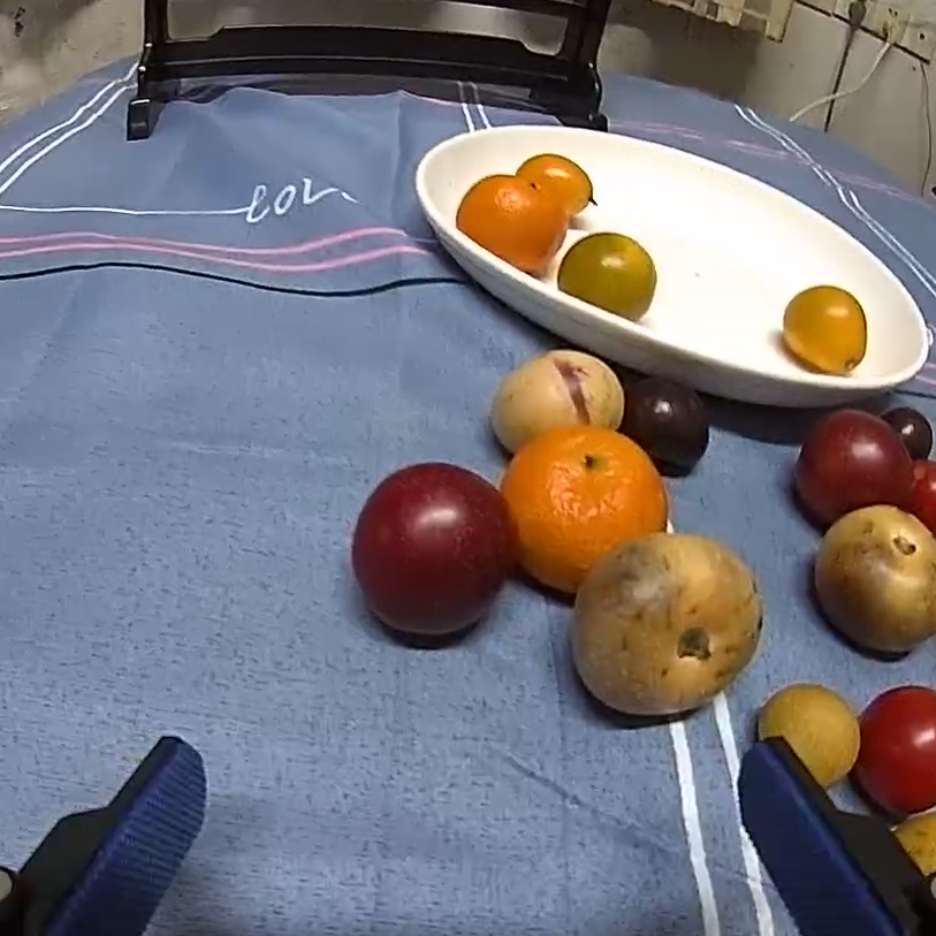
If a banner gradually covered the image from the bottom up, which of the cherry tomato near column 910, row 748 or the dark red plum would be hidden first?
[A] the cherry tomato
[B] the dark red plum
[A]
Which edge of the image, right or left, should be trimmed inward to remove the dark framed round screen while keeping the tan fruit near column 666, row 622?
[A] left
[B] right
[A]
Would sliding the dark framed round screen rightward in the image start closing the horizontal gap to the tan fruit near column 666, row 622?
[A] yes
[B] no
[A]
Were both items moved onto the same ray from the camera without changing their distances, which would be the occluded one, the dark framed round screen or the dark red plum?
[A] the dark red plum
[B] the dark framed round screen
[B]
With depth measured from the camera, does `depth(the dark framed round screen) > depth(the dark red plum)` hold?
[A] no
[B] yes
[B]
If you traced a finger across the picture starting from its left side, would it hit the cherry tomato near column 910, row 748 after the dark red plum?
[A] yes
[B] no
[A]
